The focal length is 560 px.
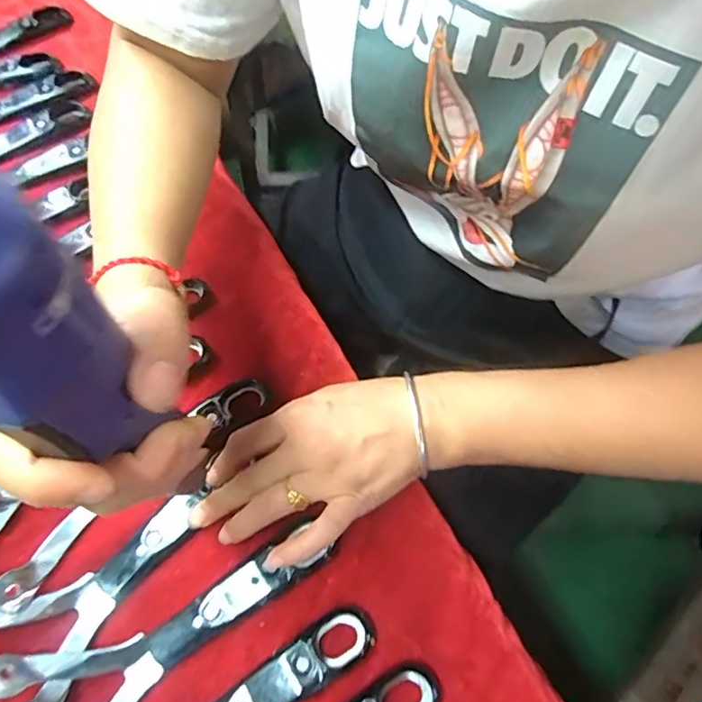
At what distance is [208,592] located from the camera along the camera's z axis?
1.046ft

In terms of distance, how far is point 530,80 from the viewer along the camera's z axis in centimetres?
23.3

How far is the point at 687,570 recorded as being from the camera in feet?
2.933

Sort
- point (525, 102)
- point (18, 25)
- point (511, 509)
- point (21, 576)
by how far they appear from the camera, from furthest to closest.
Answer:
point (18, 25) → point (511, 509) → point (21, 576) → point (525, 102)

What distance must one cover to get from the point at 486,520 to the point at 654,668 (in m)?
0.390

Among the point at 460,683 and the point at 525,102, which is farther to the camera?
the point at 460,683

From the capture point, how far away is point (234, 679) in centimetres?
30.8

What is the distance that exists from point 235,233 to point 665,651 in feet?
2.271

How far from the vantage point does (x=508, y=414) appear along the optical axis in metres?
0.310

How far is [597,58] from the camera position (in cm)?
21.4

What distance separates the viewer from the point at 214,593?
31.8 centimetres

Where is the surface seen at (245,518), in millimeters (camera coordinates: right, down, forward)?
(-61, 95, 310)

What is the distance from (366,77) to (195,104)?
0.131m

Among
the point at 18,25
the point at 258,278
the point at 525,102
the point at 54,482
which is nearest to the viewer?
the point at 54,482

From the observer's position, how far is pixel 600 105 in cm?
22.3

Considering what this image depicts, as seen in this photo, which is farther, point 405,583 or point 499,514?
point 499,514

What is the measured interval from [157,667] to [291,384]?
191 mm

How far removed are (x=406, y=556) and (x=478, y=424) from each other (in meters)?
0.098

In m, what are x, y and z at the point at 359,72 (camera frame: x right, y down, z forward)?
(0.003, -0.131, 0.268)

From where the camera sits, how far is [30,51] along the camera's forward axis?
1.726ft

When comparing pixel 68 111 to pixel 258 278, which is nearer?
pixel 258 278

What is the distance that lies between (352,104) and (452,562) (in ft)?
0.891

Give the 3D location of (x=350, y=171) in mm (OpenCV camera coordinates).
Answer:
(-3, -169, 533)
